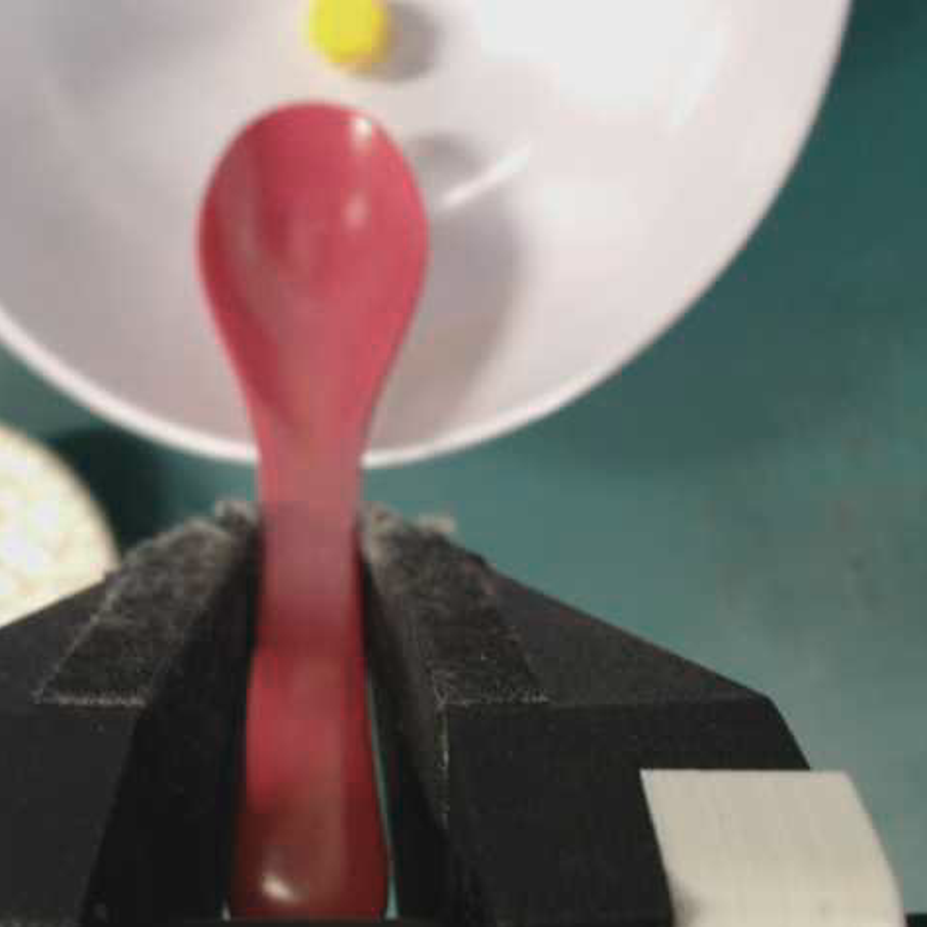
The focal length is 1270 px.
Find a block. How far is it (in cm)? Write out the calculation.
Pixel: (345, 30)
Edges: (309, 36), (390, 36)
Apparent size = 390 - 309 = 81 px
Physical size ~ 1.4 cm
Distance from the camera = focal length * physical size / apparent size = 1270 * 1.4 / 81 = 22.0 cm
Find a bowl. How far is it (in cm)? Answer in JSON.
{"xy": [69, 196], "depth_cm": 22.9}
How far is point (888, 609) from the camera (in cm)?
25.2
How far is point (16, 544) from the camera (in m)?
0.268
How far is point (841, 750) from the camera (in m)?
0.260
